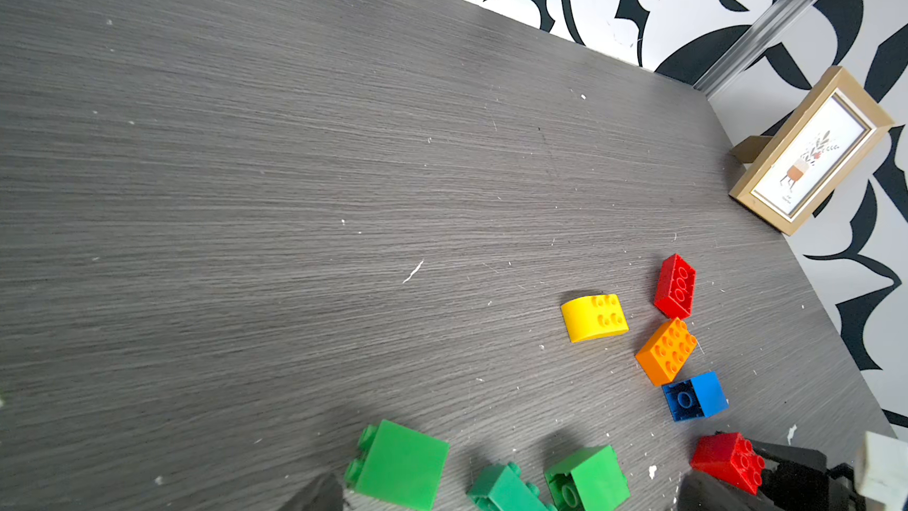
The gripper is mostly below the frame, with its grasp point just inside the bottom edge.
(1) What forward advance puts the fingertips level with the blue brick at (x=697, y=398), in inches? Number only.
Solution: 6.8
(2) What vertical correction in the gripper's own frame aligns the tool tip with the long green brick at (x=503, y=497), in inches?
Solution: down by 3.6
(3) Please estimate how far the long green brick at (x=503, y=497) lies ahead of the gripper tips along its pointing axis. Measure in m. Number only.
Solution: 0.063
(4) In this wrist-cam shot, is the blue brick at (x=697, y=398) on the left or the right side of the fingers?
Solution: right
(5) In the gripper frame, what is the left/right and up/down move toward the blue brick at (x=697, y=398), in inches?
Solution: right by 6.6; down by 4.9
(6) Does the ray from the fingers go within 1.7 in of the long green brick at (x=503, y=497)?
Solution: no
